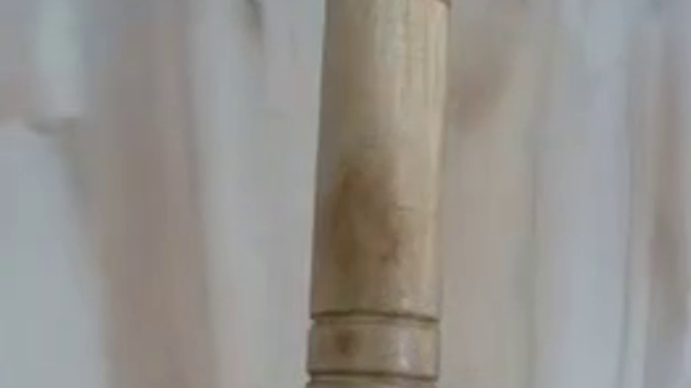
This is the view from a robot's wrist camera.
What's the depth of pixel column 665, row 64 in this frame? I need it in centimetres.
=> 39.5 cm
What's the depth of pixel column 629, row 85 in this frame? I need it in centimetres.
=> 38.1 cm
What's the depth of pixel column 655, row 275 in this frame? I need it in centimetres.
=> 40.5 cm
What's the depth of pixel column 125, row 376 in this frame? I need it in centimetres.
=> 25.2 cm
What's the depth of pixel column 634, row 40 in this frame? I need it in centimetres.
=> 38.0 cm
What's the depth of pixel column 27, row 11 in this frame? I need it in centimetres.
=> 23.0 cm
